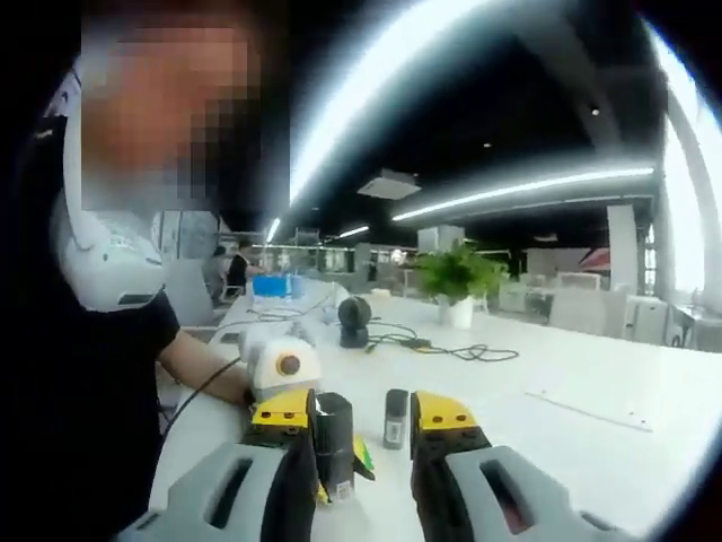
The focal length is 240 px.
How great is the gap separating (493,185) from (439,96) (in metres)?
2.147

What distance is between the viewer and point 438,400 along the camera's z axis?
90 mm

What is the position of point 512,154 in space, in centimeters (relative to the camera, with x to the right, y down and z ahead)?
(190.3, -167.4, 250.4)

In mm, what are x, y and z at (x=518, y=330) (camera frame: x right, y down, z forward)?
(558, 200, 775)

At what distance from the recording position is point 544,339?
0.635m

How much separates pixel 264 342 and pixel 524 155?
11.688ft

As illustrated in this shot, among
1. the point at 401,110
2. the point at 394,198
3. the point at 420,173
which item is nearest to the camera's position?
the point at 401,110

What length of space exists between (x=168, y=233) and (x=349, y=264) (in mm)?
4000

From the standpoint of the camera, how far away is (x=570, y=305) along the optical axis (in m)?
0.936

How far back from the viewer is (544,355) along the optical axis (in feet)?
1.643

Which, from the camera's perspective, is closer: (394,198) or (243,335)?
(243,335)

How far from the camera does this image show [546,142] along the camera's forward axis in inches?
79.56

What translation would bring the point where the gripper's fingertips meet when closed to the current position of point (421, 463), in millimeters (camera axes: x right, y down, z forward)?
(4, 3, -70)

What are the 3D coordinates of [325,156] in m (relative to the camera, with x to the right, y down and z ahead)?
(-0.710, -1.859, 3.276)

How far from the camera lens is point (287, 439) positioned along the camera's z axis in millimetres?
62

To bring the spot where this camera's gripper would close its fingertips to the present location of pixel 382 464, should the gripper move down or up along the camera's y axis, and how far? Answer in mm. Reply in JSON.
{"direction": "down", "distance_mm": 156}

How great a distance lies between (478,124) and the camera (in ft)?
7.066

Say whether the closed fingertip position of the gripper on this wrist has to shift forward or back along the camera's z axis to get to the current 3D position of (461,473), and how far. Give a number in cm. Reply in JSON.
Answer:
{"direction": "back", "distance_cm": 8.2}

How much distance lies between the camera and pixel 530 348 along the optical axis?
56.8 cm

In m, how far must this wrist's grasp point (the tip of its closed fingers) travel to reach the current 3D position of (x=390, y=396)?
0.138

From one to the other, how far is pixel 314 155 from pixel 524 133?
2.894 m

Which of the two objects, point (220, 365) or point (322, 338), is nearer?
point (220, 365)

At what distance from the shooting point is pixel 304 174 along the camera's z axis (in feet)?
12.310

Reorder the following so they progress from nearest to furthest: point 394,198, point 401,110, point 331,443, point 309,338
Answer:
point 331,443
point 309,338
point 401,110
point 394,198

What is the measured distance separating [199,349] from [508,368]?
2.081ft

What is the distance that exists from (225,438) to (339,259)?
5.499 metres
